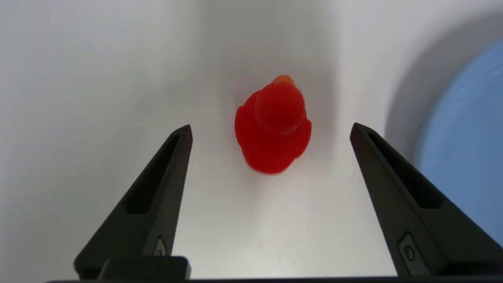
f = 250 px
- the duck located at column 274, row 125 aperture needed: 4.6 centimetres
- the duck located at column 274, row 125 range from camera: 13.0 centimetres
